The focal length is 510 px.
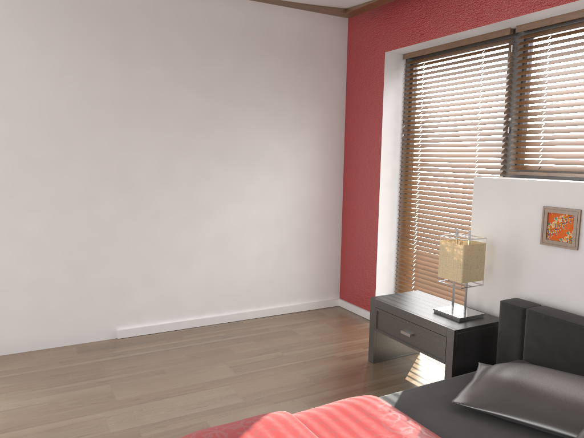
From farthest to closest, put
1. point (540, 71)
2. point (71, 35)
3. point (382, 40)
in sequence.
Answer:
point (382, 40)
point (71, 35)
point (540, 71)

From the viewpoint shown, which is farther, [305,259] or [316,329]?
[305,259]

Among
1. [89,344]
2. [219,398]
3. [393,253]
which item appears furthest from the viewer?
[393,253]

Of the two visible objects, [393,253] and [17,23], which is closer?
[17,23]

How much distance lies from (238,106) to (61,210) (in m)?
1.46

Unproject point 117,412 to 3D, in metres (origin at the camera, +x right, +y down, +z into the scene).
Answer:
(-0.88, 0.98, 2.56)

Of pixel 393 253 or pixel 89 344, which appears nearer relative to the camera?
pixel 89 344

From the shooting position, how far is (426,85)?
379cm

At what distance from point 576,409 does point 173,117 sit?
9.65 feet

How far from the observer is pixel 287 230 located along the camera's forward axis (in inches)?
164

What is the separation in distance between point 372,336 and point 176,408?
1.29m

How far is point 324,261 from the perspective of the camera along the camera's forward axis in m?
4.38

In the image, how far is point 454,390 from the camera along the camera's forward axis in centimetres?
218

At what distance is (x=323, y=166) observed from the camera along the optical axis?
14.0ft

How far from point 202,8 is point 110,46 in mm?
715

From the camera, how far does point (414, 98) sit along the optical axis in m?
3.83

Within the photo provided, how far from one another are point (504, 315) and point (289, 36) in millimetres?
2607

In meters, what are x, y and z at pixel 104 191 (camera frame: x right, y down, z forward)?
(-1.27, -0.18, 3.44)

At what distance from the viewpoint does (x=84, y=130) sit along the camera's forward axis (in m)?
3.33

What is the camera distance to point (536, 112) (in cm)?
295

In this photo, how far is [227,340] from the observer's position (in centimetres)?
359

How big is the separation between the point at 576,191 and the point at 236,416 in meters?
2.01

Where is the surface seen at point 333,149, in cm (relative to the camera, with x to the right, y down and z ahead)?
(36, -59, 429)
